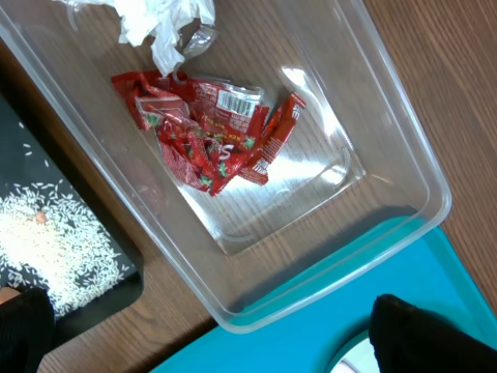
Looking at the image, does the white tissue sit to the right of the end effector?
no
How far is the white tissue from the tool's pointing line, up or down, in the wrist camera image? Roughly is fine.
76 millimetres up.
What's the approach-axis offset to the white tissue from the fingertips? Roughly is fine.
Still 195 millimetres.
